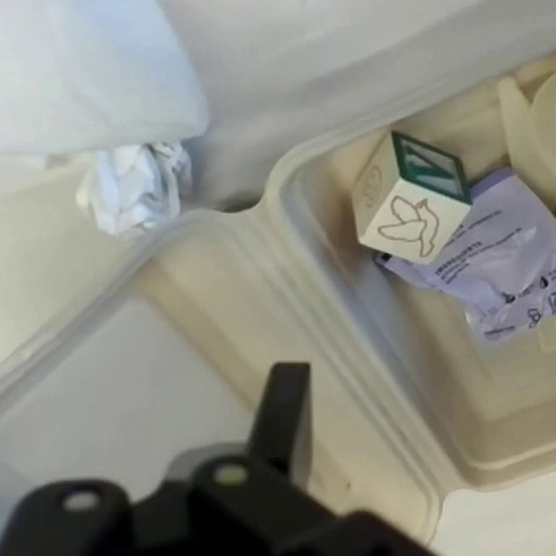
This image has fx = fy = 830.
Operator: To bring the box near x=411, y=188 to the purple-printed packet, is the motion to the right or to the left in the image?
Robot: right
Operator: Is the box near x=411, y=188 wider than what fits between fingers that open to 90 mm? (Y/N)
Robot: N
